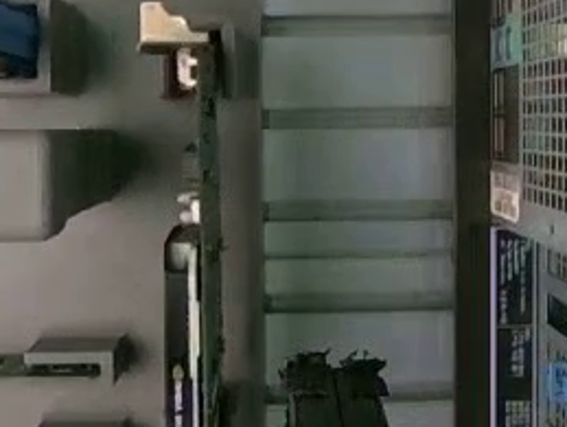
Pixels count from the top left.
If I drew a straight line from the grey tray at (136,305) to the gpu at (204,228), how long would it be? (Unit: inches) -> 3.7 in
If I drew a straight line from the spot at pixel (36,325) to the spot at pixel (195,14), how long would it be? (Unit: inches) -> 5.8 in
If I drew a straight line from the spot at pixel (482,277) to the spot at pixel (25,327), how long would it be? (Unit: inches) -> 7.6 in
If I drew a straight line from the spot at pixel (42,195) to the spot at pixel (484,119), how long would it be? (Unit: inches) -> 7.7 in
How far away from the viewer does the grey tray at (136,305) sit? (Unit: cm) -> 36.9 cm
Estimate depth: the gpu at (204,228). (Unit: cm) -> 29.0 cm
